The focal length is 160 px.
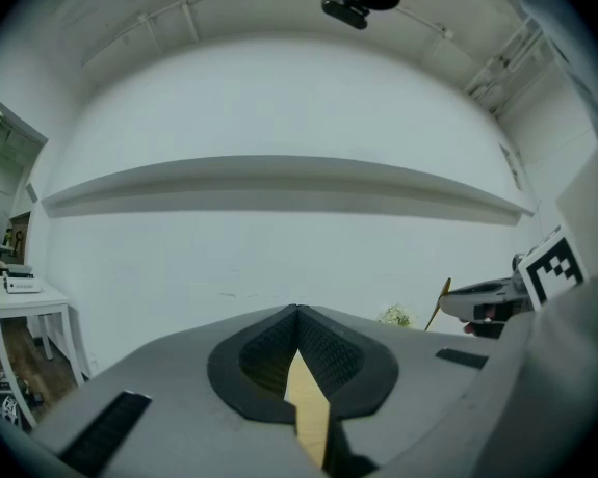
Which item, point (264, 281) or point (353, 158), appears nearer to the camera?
point (353, 158)

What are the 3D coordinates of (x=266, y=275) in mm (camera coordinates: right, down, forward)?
(-120, 139, 574)

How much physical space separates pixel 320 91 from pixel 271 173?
0.408m

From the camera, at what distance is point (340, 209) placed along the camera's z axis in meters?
0.636

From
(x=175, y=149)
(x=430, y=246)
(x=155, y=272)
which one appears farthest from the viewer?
(x=430, y=246)

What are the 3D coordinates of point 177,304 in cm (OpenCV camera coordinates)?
(-49.3, 27.7, 51.6)

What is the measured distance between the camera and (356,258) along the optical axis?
0.614 meters

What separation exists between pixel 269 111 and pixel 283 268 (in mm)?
597

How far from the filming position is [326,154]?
0.485 meters

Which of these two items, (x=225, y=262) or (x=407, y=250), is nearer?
(x=225, y=262)

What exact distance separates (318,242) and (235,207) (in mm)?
362

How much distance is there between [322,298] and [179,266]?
0.590 m

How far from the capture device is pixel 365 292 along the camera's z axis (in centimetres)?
59.8

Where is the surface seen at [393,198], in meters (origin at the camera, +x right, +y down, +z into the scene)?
(0.446, -0.185, 0.667)

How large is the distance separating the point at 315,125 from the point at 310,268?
0.534m

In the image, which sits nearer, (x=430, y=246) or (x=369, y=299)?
(x=369, y=299)

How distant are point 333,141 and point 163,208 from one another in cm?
76.1

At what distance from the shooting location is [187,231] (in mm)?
562

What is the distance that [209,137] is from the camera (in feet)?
1.486

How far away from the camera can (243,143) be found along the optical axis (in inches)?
18.19

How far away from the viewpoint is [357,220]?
63.6 cm

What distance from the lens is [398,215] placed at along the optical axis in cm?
65.8

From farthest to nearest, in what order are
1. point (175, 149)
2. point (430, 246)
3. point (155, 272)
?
point (430, 246), point (155, 272), point (175, 149)
